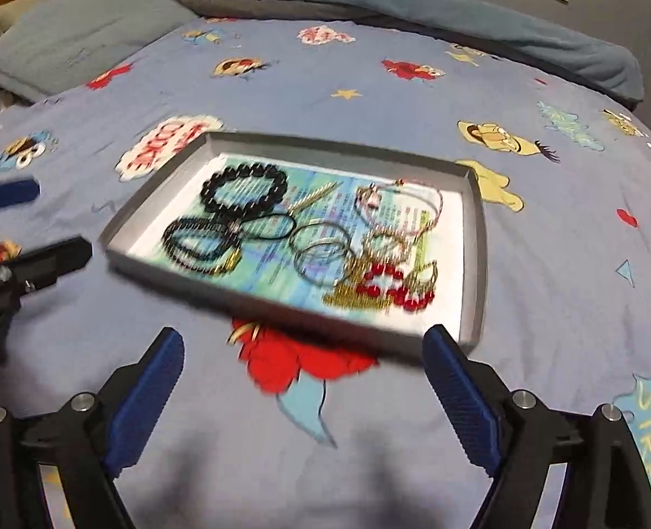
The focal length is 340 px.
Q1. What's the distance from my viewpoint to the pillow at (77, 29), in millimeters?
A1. 561 millimeters

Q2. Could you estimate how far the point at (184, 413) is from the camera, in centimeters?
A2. 18.4 centimeters

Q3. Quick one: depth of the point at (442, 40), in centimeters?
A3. 82.2 centimeters

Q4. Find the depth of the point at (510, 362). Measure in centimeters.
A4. 20.9 centimeters

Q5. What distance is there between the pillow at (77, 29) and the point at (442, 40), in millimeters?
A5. 1056 millimeters

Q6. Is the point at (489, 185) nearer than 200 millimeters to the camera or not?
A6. no

